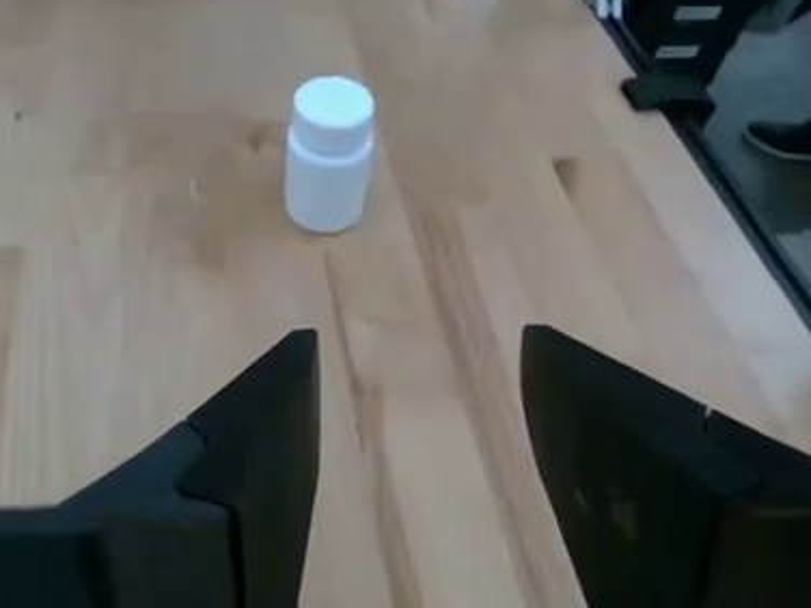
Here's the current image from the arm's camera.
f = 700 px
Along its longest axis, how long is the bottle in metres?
about 0.076 m
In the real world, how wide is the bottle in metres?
about 0.038 m
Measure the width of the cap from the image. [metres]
about 0.034 m
